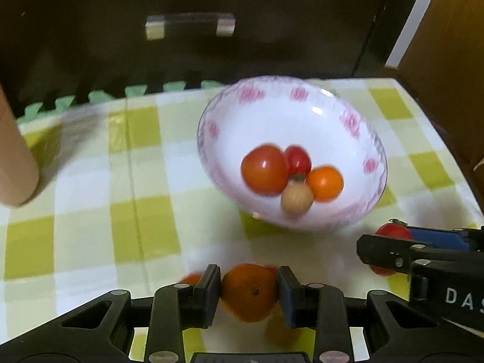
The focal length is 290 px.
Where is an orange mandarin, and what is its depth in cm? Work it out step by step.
Location: (249, 297)
Edge pixels: (248, 323), (251, 263)
Apparent size = √((251 − 248)² + (323 − 263)²) = 60 px
Physical size ≈ 3.1 cm
Depth = focal length × physical size / apparent size = 290 × 3.1 / 60 = 15.0 cm
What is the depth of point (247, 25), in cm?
27.4
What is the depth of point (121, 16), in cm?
22.6
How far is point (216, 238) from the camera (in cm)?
23.7
